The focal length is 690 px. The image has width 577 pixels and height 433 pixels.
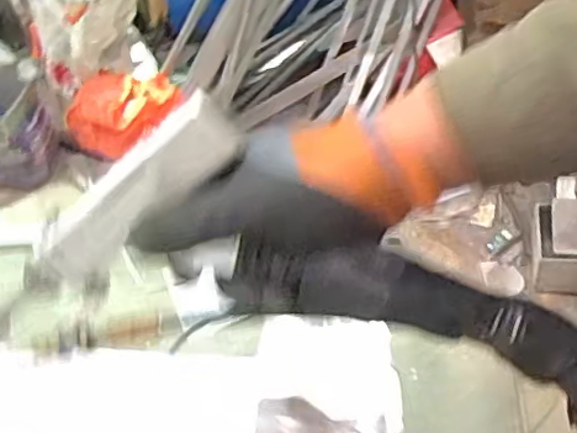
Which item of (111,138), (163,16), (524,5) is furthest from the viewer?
(163,16)

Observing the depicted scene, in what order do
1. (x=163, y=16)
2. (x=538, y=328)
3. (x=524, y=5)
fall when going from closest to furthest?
(x=538, y=328) → (x=524, y=5) → (x=163, y=16)

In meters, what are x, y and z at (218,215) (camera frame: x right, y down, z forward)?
(-0.036, -0.001, 0.355)

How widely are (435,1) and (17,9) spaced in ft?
3.87

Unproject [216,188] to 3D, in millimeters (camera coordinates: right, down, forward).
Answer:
(-38, -15, 366)

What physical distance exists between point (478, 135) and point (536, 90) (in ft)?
0.12

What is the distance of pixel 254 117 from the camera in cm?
168.4

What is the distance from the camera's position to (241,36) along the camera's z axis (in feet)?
5.45

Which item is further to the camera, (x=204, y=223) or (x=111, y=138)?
(x=111, y=138)

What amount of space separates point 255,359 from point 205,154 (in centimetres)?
25.1

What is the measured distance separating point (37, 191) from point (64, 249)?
4.476 feet

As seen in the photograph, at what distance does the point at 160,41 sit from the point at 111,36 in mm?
264

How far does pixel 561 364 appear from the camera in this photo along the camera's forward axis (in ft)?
1.33

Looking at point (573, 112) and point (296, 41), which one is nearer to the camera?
point (573, 112)

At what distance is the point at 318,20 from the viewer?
5.518 feet

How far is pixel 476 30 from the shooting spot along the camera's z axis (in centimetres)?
147.8

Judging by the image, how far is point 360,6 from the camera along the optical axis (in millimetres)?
1639

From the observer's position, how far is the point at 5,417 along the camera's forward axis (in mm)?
538

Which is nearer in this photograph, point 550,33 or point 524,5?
point 550,33

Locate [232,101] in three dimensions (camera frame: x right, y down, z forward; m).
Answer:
(-0.142, -0.289, 1.736)

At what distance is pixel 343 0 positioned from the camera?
1.66 metres

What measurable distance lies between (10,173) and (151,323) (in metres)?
1.34

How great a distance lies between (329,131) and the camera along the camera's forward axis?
0.36m
